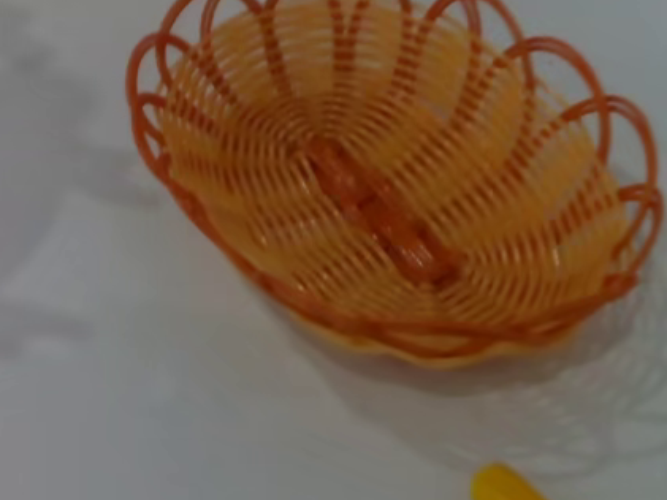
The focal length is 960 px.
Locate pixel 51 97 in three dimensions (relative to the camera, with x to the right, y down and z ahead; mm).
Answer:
(-108, -59, 369)

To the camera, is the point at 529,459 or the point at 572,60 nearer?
the point at 529,459

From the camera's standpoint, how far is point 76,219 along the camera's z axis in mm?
325

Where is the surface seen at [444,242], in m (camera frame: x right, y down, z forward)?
(0.034, -0.002, 0.297)

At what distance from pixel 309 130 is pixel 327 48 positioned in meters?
0.03

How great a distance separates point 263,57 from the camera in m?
0.34

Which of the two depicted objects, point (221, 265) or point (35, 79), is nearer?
point (221, 265)

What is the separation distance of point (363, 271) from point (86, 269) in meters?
0.09

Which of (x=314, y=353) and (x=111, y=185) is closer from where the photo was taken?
(x=314, y=353)

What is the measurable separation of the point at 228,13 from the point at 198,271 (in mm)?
103

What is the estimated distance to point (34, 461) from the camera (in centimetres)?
26.4

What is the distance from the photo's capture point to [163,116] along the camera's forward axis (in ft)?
1.00

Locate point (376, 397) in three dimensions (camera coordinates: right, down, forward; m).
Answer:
(0.012, 0.042, 0.267)

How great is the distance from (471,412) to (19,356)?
0.447 ft

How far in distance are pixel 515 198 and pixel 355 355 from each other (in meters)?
0.07

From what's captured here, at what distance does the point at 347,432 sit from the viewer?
10.26 inches

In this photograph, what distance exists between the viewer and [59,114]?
36.2cm

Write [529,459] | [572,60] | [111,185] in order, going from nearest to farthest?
[529,459] < [572,60] < [111,185]

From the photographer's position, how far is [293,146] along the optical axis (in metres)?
0.33

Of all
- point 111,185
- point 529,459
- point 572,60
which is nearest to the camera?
point 529,459

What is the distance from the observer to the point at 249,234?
0.966 feet

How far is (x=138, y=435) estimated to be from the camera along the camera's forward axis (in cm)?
26.6

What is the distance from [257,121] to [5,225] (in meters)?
0.09
